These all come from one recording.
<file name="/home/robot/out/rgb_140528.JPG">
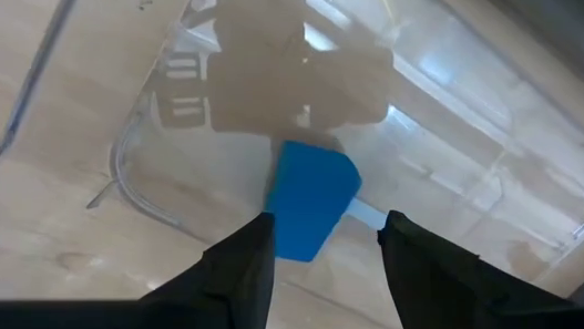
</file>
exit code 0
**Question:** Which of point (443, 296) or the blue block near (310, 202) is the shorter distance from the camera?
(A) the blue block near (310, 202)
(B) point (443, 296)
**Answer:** B

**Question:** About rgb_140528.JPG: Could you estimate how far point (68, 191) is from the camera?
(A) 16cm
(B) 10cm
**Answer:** A

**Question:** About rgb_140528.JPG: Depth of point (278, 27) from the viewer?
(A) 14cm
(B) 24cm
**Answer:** A

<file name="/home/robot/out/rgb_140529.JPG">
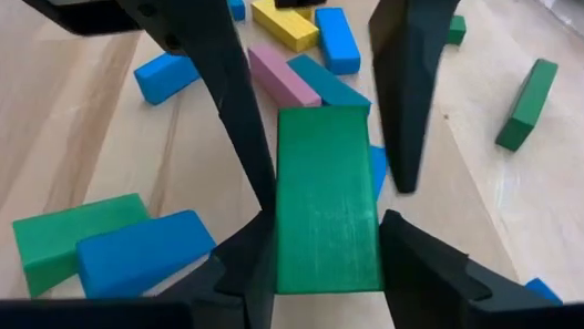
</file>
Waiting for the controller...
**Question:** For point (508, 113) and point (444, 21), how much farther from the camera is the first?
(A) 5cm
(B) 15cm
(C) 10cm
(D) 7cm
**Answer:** B

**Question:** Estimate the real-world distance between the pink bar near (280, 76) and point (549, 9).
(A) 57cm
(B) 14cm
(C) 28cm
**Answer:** C

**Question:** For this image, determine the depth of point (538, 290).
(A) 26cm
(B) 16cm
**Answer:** B

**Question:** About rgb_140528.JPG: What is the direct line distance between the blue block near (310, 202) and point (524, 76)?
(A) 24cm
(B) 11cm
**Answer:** B

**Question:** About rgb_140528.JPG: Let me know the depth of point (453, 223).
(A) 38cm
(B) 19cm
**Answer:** B

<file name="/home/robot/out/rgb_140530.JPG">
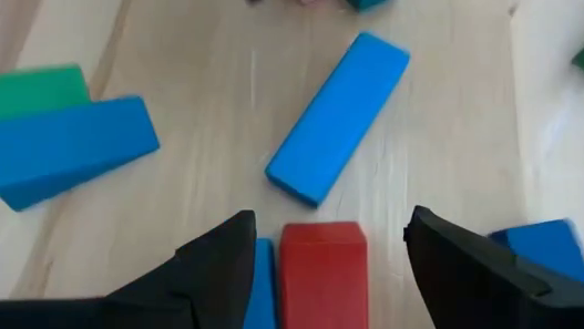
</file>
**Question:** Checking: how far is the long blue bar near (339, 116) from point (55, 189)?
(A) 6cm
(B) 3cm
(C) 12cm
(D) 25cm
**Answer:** C

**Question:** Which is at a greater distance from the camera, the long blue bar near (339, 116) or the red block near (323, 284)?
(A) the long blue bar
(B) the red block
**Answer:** A

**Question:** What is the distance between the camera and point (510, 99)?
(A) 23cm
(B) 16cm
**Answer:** B

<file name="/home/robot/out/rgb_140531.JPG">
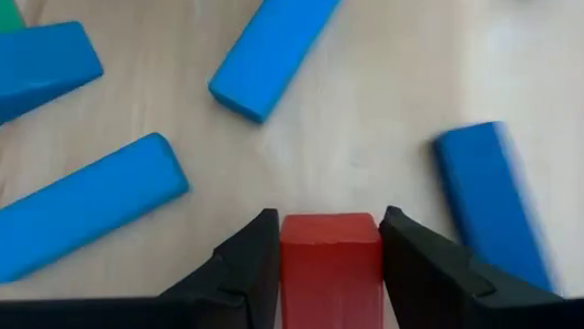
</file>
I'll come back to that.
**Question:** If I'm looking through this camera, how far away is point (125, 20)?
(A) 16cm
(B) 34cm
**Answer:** A

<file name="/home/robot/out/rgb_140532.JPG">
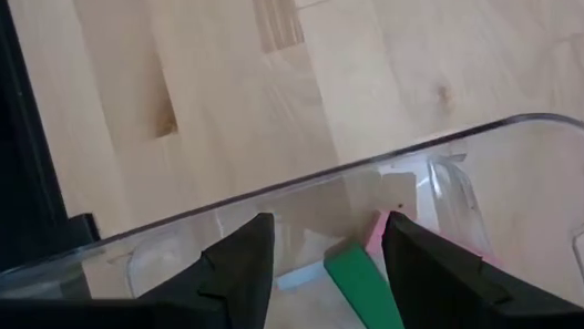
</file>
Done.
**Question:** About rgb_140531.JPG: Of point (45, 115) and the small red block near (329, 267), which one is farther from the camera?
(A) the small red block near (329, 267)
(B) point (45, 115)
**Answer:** B

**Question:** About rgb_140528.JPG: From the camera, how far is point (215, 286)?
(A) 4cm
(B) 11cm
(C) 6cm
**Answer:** C

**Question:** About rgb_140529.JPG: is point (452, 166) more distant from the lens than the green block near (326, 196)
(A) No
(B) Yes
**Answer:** B

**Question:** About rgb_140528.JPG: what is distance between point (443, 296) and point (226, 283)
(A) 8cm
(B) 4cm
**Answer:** B

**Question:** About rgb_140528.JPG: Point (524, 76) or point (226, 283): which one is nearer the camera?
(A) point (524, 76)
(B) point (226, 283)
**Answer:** B

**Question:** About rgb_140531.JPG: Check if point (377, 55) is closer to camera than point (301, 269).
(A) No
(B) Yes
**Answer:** A

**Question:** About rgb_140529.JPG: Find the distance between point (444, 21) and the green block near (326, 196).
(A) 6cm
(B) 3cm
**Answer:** A

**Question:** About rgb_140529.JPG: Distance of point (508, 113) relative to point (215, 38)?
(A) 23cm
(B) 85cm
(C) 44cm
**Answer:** A

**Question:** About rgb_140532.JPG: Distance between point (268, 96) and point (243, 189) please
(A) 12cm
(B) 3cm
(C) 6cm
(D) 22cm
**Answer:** C

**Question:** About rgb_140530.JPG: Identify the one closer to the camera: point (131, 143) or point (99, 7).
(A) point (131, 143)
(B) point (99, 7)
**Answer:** A

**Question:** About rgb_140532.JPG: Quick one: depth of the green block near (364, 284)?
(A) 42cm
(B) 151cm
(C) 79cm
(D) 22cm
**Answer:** D

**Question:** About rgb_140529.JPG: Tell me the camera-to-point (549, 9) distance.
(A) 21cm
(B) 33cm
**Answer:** B

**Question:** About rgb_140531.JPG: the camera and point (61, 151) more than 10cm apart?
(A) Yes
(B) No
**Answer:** A

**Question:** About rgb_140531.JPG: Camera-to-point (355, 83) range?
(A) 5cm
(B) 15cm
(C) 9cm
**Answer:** B

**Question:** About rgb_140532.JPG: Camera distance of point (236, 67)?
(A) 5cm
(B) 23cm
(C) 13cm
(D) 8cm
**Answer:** B

